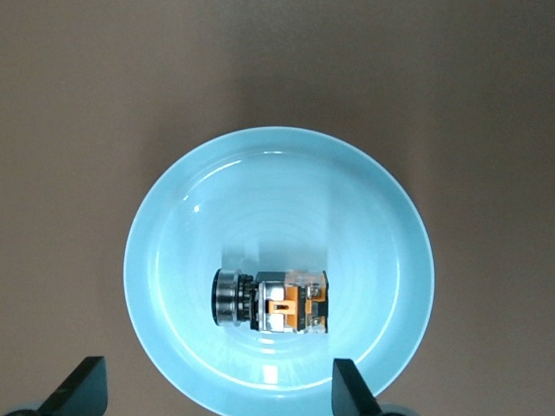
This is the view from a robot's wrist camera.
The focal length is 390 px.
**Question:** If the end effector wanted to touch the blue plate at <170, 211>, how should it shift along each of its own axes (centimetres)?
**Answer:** Left: 3.5 cm; up: 7.0 cm; forward: 8.1 cm

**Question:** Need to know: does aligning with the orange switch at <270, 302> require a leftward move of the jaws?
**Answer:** No

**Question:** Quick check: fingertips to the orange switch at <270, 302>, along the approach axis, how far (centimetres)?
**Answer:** Roughly 5.1 cm

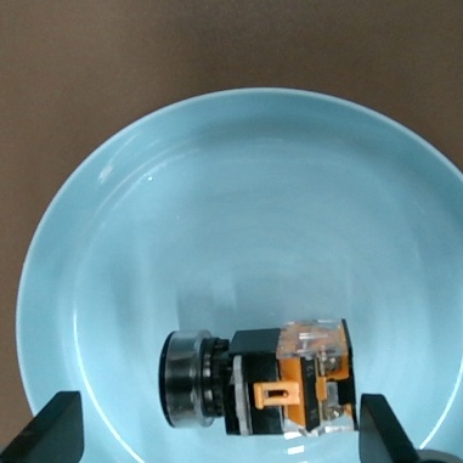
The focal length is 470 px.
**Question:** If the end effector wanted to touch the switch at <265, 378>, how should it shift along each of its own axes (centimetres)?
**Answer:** Right: 1.5 cm; up: 1.8 cm; back: 0.9 cm

